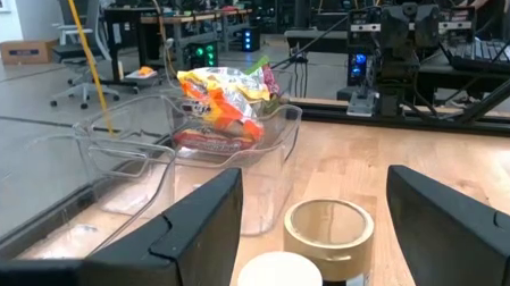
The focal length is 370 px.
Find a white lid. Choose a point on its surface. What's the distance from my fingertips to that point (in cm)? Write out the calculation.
Where the fingertips would meet: at (312, 178), depth ≈ 11.0 cm
White lid: at (281, 279), depth ≈ 19.0 cm
Ahead = object depth - fingertip depth = 19.0 - 11.0 = 8.0 cm
Right of the fingertips ≈ -0.8 cm
Down from the fingertips ≈ 6.7 cm
Total distance = sqrt(ahead^2 + right^2 + down^2) = sqrt(8.0^2 + (-0.8)^2 + 6.7^2) = 10.5 cm
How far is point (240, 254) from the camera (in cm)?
37.3
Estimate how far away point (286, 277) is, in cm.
19.2
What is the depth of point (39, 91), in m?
4.340
